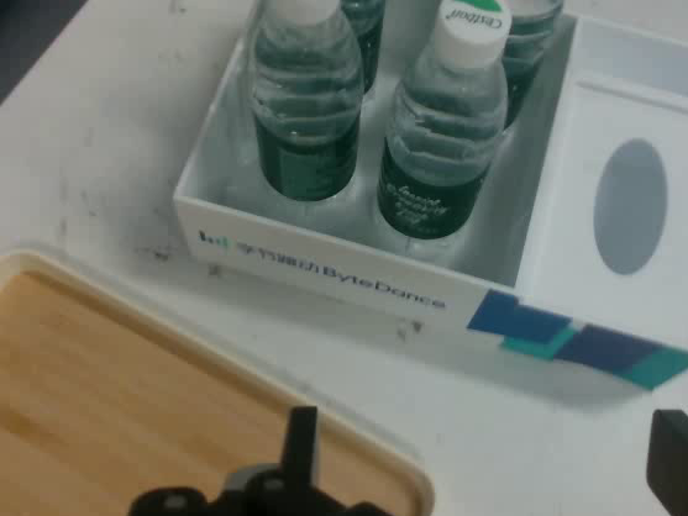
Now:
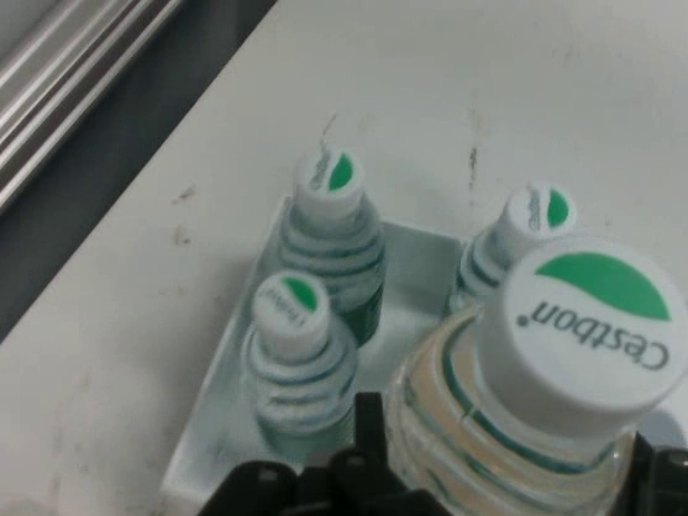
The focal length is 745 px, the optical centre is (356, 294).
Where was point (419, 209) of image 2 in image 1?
out of view
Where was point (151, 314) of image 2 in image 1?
[149, 78]
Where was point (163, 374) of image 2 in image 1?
[164, 133]
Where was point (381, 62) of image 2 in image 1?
out of view
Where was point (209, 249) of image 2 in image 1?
[204, 19]
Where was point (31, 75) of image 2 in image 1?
out of view
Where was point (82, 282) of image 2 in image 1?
[78, 47]
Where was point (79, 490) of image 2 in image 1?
[87, 233]
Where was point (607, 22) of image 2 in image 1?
out of view
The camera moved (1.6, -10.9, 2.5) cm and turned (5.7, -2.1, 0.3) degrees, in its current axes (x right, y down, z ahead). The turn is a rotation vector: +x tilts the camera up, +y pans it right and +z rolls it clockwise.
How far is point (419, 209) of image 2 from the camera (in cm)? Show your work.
In image 1: out of view, so can't triangulate
Depth by eye ≈ 54.7 cm
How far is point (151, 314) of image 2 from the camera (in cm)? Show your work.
In image 1: (149, 78)
Lens distortion: small
Corrected for the turn = (149, 78) rotated by (-5.7, 2.1, -0.3) degrees = (182, 159)
Parallax in y = 159 - 314 = -155 px
Pixels from centre = 159 - 294 = -135 px
Depth = (focal length * move down - pixels from centre * move ahead) / parallax = (745 * (-10.9) - (-135) * 2.5) / (-155) = (-8120.5 - (-337.5)) / (-155) = -7783 / (-155) = 50.2 cm
